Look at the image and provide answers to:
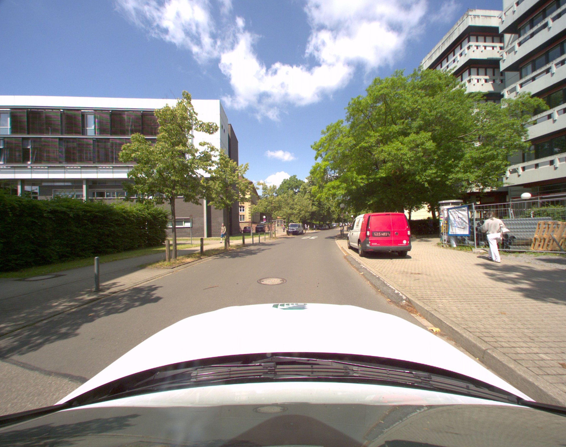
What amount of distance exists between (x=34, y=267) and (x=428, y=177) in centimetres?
2349

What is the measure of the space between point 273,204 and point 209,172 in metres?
17.9

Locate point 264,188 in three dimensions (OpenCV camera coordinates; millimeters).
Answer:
(-2171, -4115, 25217)

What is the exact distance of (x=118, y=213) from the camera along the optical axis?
12556 mm

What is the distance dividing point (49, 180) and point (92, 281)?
103ft

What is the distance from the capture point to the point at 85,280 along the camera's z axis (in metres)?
6.17

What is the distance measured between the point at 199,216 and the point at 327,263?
23429mm

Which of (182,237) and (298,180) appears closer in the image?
(182,237)

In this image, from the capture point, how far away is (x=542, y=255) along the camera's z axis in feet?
24.8

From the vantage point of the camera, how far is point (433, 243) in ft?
43.6

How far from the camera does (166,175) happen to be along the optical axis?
1086cm

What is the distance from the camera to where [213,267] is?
305 inches

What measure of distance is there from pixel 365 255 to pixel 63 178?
3486 centimetres

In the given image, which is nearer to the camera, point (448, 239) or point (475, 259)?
point (475, 259)

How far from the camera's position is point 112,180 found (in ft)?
90.2

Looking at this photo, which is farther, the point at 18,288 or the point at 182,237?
the point at 182,237

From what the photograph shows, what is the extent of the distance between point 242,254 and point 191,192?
160 inches

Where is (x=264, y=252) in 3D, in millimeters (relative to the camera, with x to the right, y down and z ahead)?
(-986, 1591, 11692)

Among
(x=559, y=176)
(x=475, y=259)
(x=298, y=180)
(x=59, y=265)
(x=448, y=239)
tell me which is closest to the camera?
(x=475, y=259)

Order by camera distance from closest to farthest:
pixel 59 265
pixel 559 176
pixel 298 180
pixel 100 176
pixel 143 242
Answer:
pixel 59 265 < pixel 143 242 < pixel 559 176 < pixel 100 176 < pixel 298 180

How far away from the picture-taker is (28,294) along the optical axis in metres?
5.05

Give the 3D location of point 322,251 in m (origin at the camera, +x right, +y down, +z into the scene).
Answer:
(2.22, 1.53, 11.68)

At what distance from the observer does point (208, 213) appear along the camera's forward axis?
27841 millimetres
